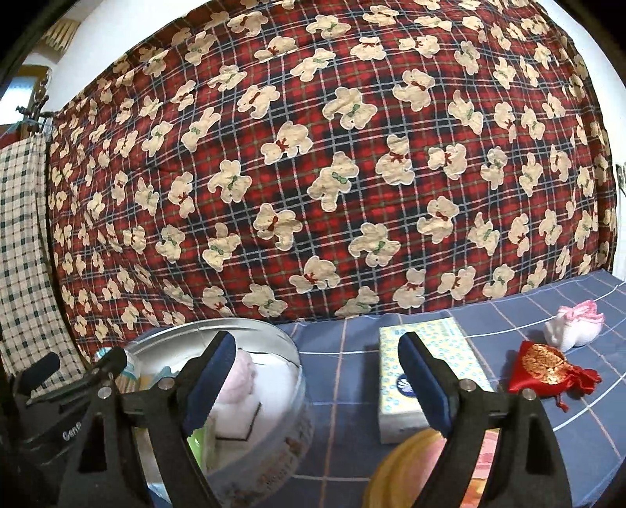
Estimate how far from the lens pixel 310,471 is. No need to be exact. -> about 6 inches
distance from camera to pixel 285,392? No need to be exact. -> about 9 inches
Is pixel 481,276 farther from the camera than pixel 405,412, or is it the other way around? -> pixel 481,276
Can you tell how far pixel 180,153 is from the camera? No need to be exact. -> about 13 inches
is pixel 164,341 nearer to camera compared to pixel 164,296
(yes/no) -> yes
